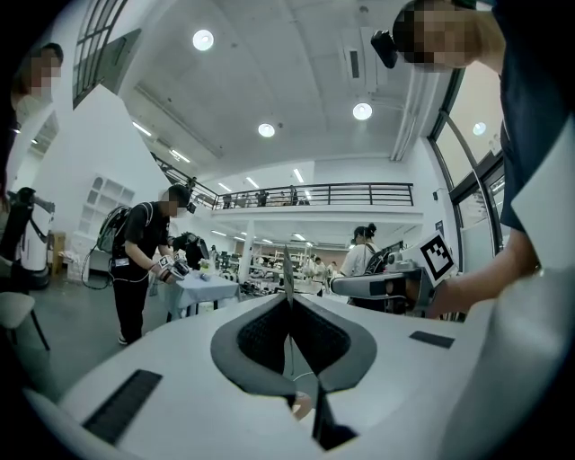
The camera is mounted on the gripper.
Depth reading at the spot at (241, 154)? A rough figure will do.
about 21 feet
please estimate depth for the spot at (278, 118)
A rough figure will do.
about 15 feet
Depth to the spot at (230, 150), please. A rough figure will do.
about 21 feet
